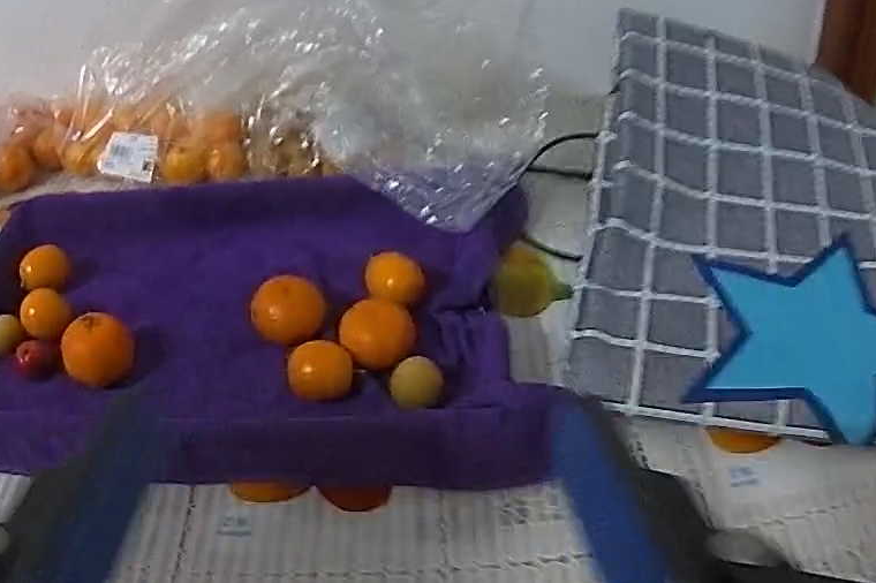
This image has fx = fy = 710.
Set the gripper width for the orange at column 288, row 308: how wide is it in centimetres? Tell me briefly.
About 4.2 cm, judging by the image.
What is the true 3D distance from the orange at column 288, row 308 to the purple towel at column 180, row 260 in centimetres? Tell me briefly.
Just about 12.1 cm.
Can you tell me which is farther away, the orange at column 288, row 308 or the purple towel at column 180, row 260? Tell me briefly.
The purple towel is the farther one.
